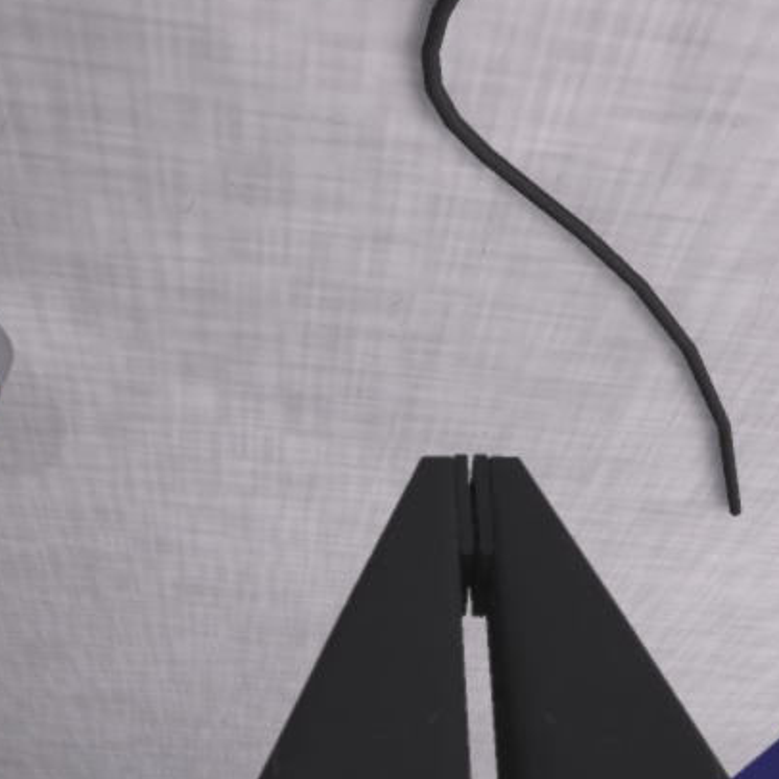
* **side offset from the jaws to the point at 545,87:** 26mm right
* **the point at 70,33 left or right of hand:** left
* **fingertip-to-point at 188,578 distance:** 301mm
